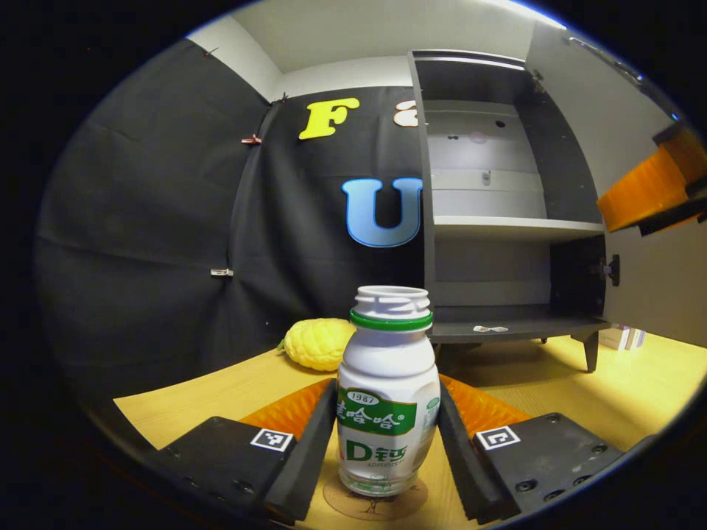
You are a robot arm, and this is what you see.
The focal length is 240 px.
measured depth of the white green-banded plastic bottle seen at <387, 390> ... 8.9 centimetres
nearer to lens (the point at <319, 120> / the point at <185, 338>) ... the point at <185, 338>
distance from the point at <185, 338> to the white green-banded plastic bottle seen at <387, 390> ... 99.1 centimetres
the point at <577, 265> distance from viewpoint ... 36.8 centimetres
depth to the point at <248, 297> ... 94.6 centimetres
